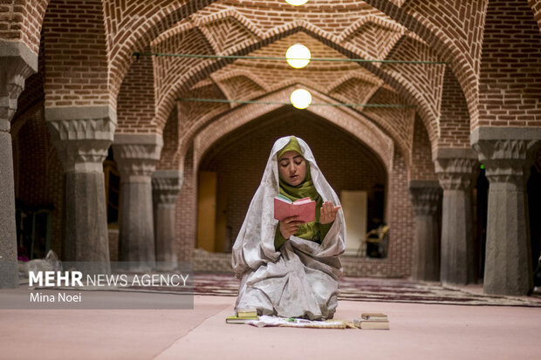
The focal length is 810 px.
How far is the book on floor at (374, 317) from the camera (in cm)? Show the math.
Endpoints: (360, 316), (387, 317)
True size ≈ 17.7 cm
Apparent size = √((387 - 360)² + (317 - 316)²) = 27 px
Depth = focal length × true size / apparent size = 810 × 17.7 / 27 = 531.0 cm
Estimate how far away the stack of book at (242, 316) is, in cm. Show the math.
Endpoints: (225, 318), (258, 318)
True size ≈ 21.0 cm
Apparent size = 258 - 225 = 33 px
Depth = focal length × true size / apparent size = 810 × 21.0 / 33 = 515.5 cm
